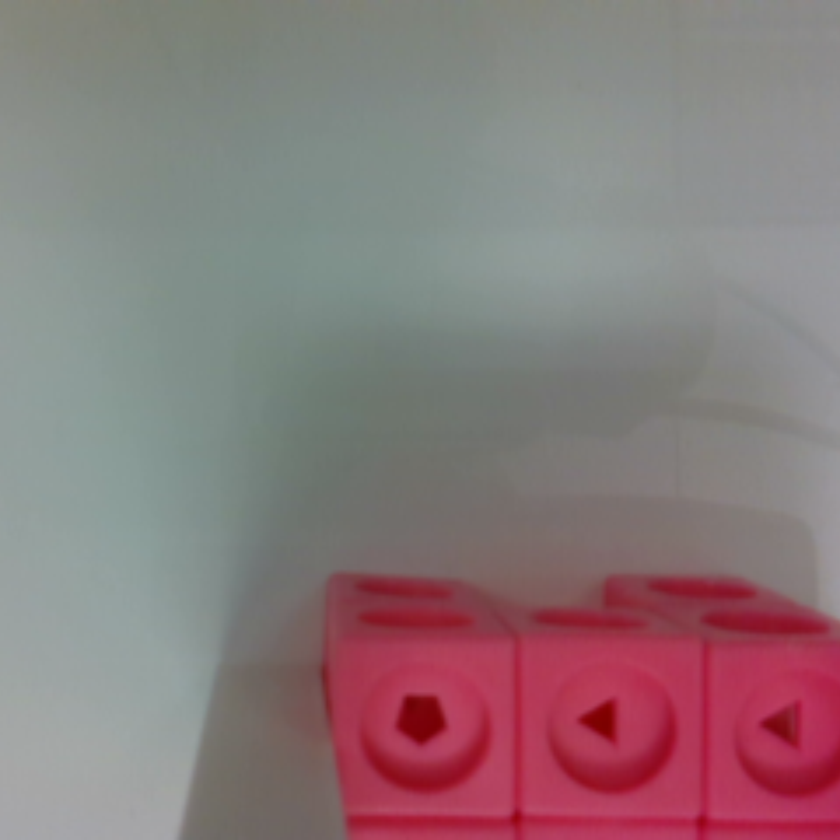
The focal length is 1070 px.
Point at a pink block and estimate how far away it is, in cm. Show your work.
Position in the image: (421, 656)
Endpoints: (330, 696), (512, 696)
Apparent size = 512 - 330 = 182 px
Actual size ≈ 1.9 cm
Distance from the camera = focal length * actual size / apparent size = 1070 * 1.9 / 182 = 11.2 cm
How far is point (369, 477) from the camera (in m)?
0.151
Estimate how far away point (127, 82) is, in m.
0.150
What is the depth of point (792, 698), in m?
0.115
